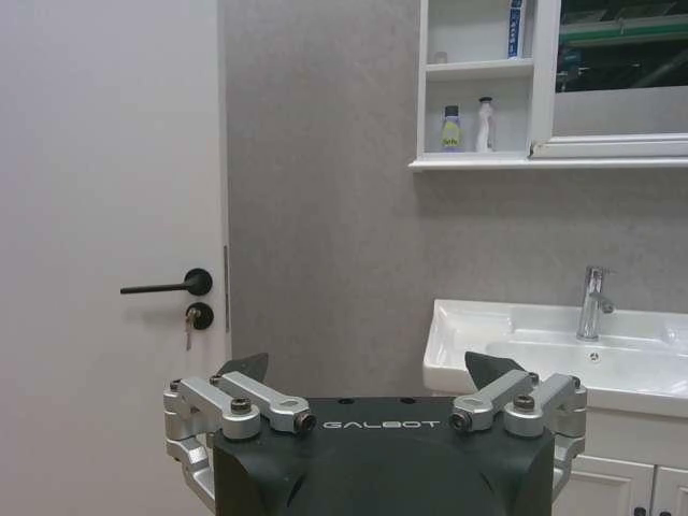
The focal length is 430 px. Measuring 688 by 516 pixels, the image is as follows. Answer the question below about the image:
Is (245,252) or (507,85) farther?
(245,252)

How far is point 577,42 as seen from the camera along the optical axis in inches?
5.55

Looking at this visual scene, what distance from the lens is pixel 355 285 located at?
30.0 centimetres

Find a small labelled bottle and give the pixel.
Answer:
[452, 129]

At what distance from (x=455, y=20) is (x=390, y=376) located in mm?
231

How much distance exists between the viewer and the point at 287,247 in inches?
11.98

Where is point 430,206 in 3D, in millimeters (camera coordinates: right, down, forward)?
(56, -38, 282)

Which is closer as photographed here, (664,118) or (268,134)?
(664,118)

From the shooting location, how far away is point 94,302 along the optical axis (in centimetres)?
20.6

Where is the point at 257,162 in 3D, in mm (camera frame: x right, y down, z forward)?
(-64, -71, 300)

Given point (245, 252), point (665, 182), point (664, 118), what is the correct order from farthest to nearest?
point (245, 252), point (665, 182), point (664, 118)

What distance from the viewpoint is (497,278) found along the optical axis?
0.278 meters

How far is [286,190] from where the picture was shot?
11.75 inches

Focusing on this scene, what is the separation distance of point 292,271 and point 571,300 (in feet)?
0.616

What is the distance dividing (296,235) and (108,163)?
12.9 centimetres

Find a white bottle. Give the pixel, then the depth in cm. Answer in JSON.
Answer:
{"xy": [486, 126], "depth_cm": 24.9}

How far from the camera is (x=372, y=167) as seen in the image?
0.284 metres

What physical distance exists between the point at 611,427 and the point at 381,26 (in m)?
0.266

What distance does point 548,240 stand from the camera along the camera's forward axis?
0.268 meters
